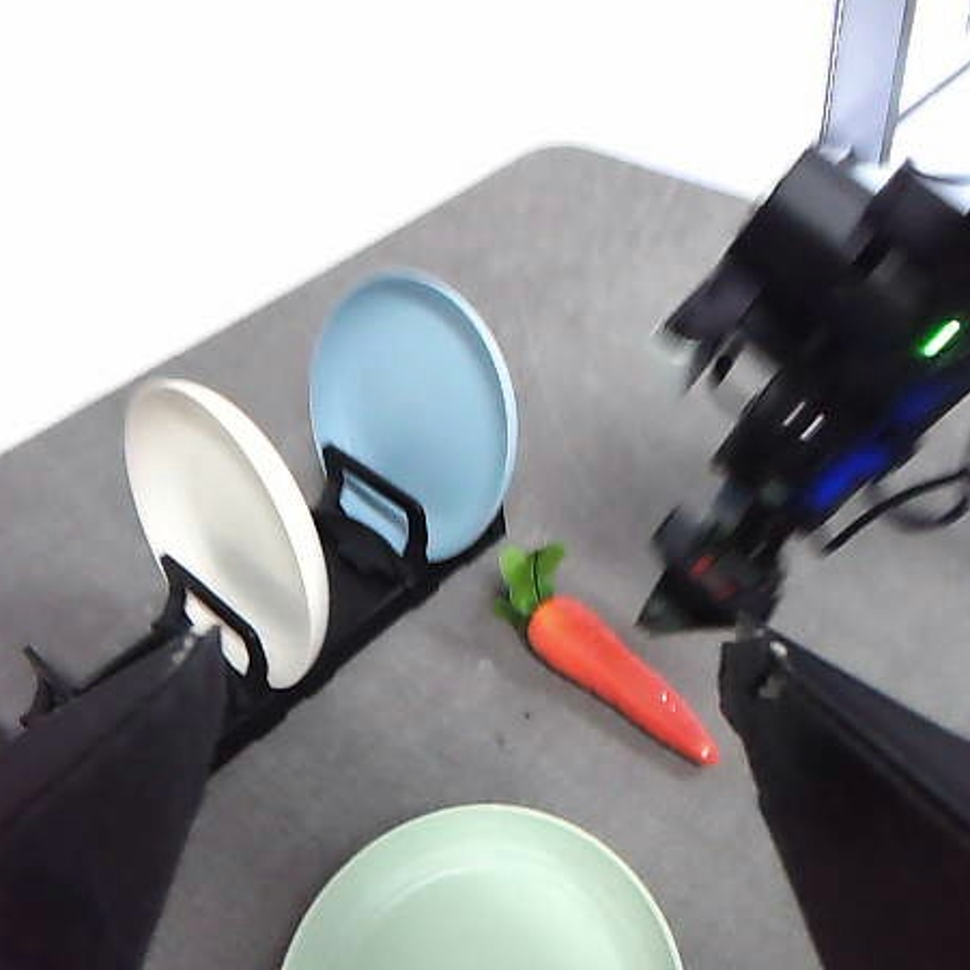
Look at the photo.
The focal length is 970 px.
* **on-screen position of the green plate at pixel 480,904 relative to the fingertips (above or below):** Below.
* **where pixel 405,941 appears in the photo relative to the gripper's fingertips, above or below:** Below.
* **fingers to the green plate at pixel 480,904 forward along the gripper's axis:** 29.5 centimetres.
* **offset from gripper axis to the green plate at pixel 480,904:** 0.2 centimetres to the right, 34.0 centimetres down.
